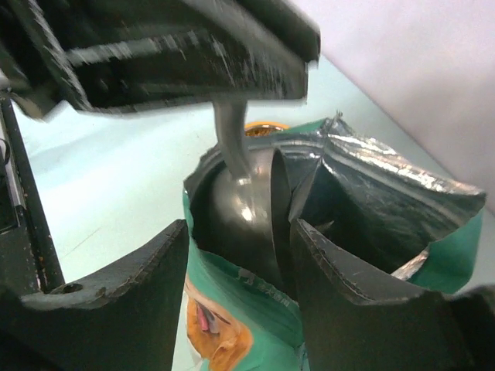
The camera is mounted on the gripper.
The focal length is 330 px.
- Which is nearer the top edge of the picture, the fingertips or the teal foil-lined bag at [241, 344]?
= the fingertips
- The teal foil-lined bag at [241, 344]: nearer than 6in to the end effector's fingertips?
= yes
